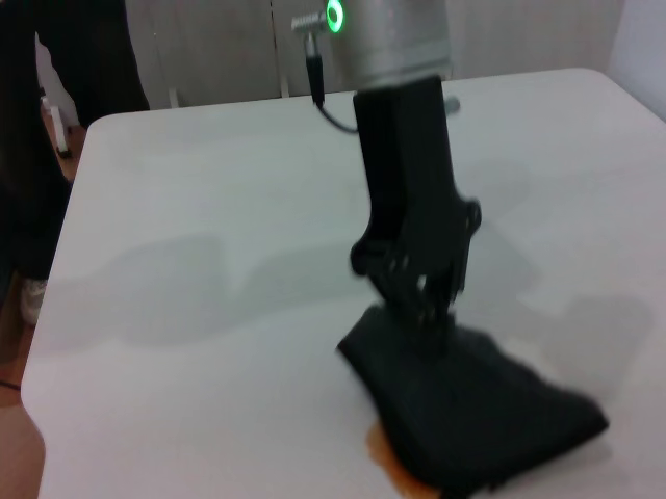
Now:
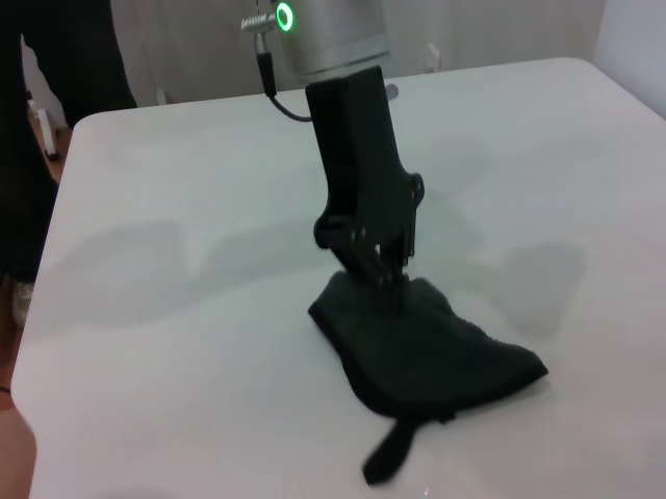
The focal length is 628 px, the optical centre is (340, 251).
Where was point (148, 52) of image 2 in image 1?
[161, 52]
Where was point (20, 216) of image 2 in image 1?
[30, 213]
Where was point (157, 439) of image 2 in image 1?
[166, 447]
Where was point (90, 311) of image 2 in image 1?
[101, 315]
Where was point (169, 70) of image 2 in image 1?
[182, 70]
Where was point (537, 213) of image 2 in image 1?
[551, 228]
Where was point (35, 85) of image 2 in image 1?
[49, 83]
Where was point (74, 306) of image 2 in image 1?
[86, 310]
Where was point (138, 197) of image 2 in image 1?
[152, 201]
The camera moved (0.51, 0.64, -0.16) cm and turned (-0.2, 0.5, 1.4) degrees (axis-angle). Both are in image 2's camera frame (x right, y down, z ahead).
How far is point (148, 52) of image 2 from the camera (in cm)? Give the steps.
Match in image 1: (161, 52)
Lens distortion: small
With the camera's turn undone = (161, 52) rotated by (0.2, -0.5, -1.4) degrees = (150, 54)
Disparity in x = 150 − 148 = 2 px, too small to triangulate
Depth ≈ 164.4 cm
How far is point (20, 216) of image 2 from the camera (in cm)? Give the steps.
Match in image 1: (30, 213)
Lens distortion: small
With the camera's turn undone = (30, 213) rotated by (0.2, -0.5, -1.4) degrees = (22, 218)
Disparity in x = 22 − 20 = 2 px, too small to triangulate
Depth ≈ 134.0 cm
